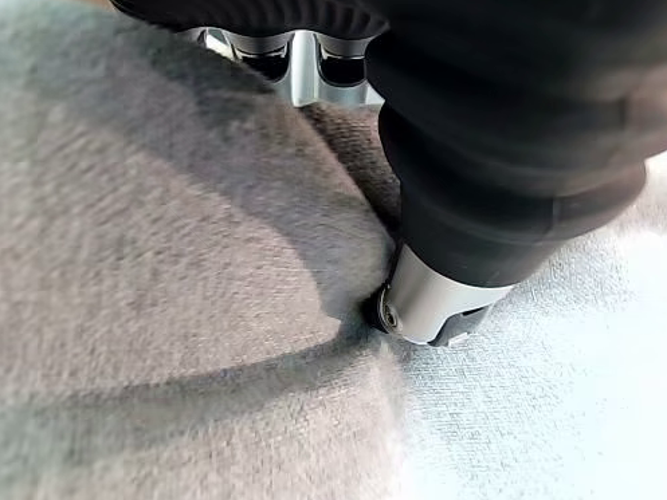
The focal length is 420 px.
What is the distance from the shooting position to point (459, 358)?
0.349ft

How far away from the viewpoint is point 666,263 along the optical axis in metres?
0.113

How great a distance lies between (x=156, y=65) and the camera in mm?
83

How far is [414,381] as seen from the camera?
0.341ft

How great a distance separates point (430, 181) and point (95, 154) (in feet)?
0.200

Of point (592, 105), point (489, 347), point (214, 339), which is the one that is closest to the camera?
point (592, 105)

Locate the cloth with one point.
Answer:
[108,306]

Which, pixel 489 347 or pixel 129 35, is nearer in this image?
pixel 129 35

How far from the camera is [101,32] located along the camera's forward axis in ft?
0.258

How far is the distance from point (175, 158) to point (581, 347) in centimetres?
10.8

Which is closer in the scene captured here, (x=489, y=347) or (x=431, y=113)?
(x=431, y=113)

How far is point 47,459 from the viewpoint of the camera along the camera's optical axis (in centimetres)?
6.9

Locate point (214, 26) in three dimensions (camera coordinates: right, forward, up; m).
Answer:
(-0.025, 0.087, 0.047)

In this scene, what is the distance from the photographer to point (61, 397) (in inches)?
2.84

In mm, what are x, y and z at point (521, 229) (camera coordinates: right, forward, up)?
(29, 68, 3)

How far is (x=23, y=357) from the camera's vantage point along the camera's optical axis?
0.071m

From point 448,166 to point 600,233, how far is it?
7.0 centimetres

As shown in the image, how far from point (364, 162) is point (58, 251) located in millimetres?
61
